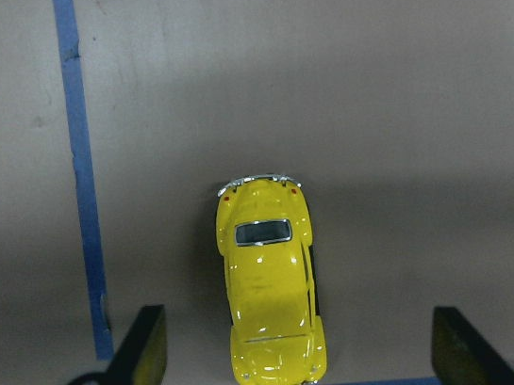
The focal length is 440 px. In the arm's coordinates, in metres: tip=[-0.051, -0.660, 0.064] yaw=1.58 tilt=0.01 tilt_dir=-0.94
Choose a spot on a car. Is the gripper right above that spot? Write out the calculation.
Car: at (263, 222)
Where the gripper would land: (289, 280)
Error right in the image ≈ -0.011 m
Error up in the image ≈ 0.025 m
Image right, in the arm's axes = (cos(yaw), sin(yaw)) = (cos(1.58), sin(1.58)) = (-0.009, 1.000)
Image up, in the arm's axes = (-sin(yaw), cos(yaw)) = (-1.000, -0.009)
Move = error right × image right + error up × image up = -0.011 × (-0.009, 1.000) + 0.025 × (-1.000, -0.009) = (-0.025, -0.011) m
Target = tip + move = (-0.051, -0.660) + (-0.025, -0.011) = (-0.076, -0.671) m
Distance to move = √((-0.025)² + (-0.011)²) = 0.027 m
Lined up (within 0.02 m)? 0.027 ≥ 0.02, so no
